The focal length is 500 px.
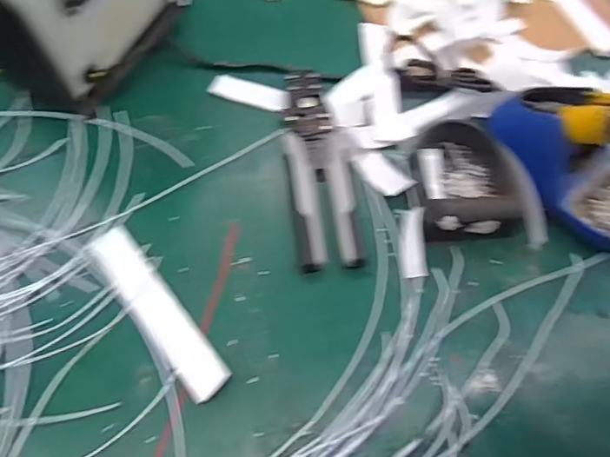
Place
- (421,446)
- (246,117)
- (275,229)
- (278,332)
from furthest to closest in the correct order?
(246,117) > (275,229) > (278,332) > (421,446)

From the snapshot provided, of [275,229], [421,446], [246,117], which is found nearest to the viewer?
[421,446]

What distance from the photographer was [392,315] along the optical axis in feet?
1.215

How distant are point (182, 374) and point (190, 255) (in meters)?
0.088

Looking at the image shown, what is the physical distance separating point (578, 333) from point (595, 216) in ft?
0.342

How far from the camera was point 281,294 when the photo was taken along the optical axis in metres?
0.379

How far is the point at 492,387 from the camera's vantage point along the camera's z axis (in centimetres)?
34.8

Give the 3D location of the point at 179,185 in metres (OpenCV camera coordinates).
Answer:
(-0.103, -0.035, 0.409)

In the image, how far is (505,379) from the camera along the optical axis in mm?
351

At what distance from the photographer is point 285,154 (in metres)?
0.423

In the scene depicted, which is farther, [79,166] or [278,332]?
[79,166]

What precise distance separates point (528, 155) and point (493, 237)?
73mm

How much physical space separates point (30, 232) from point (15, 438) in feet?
0.487

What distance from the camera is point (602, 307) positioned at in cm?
38.0

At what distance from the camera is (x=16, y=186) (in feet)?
1.318

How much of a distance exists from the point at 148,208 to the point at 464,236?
253 mm

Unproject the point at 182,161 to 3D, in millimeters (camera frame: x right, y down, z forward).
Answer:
(-99, -55, 405)

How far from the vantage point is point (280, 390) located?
1.133 ft

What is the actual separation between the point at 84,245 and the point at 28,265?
42 mm

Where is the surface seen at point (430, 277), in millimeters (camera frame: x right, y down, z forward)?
(96, 38, 381)

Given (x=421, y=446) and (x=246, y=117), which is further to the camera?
(x=246, y=117)

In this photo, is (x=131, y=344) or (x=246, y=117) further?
(x=246, y=117)

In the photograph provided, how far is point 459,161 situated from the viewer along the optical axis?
43.3 centimetres
